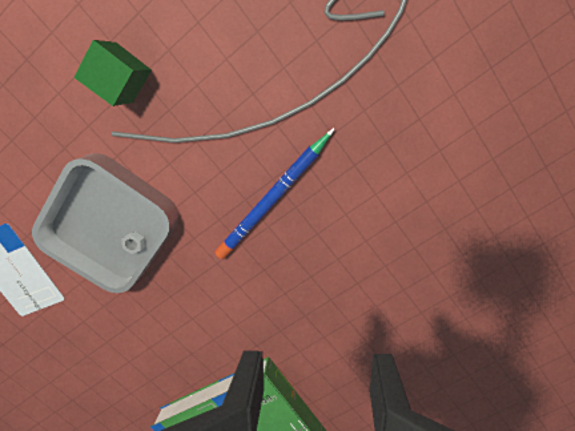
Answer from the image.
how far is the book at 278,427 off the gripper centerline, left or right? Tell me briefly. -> Around 4.3 cm left.
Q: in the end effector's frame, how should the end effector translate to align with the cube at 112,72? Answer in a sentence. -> Slide 14.4 cm left and 10.1 cm up.
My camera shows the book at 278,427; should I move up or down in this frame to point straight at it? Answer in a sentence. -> Camera frame says down.
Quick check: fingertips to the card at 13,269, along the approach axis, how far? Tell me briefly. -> Close to 20.7 cm.
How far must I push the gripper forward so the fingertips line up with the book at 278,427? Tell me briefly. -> Approx. 17.5 cm.
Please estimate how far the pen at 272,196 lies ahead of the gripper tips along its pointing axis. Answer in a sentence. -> I'd say 19.2 cm.
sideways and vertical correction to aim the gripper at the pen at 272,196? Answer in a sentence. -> Slide 4.1 cm left and 0.7 cm up.
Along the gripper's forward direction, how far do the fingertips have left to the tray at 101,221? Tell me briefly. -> Looks like 20.3 cm.
